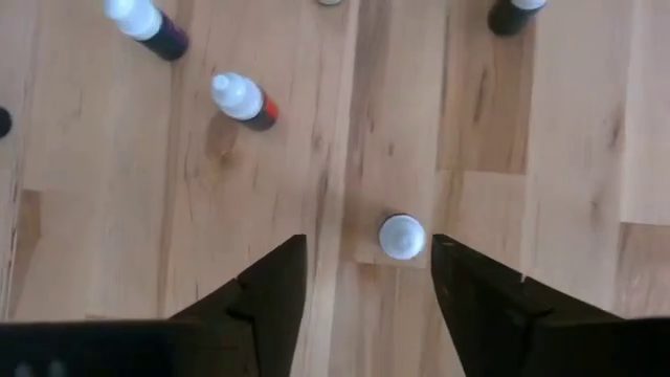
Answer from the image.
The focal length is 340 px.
[request] What are the coordinates, in centimeters, of the small bottle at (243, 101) in a camera-centered frame with axes x right, y down, z forward?
[reply] [-4.0, -3.6, 13.8]
